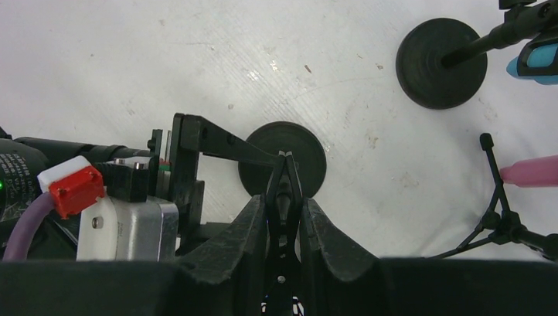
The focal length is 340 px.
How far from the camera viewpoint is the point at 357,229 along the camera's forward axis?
439 mm

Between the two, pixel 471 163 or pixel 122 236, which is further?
pixel 471 163

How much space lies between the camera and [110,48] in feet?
1.418

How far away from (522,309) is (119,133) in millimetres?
468

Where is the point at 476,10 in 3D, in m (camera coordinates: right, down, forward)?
(0.258, -0.193, 0.426)

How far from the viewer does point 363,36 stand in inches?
16.90

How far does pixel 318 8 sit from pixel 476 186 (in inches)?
12.29

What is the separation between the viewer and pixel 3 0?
43.1cm

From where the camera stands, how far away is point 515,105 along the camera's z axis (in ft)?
1.414

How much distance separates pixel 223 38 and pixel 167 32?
72mm

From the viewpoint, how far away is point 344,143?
1.427 feet

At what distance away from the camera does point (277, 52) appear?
1.414ft

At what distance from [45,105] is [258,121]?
0.273 m

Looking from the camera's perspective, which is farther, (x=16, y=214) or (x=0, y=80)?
(x=0, y=80)

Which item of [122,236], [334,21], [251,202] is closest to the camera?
[251,202]

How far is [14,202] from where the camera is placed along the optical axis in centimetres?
17.4

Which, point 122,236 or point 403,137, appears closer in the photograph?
point 122,236

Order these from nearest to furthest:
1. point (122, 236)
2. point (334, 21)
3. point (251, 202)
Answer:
point (251, 202) → point (122, 236) → point (334, 21)

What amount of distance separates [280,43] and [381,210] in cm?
25.3

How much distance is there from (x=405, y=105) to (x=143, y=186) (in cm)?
35.6

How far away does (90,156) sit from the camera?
23.5 cm

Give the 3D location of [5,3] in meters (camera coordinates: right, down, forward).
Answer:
(-0.344, -0.195, 0.431)

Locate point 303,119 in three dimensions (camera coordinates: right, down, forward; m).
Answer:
(0.032, -0.050, 0.434)
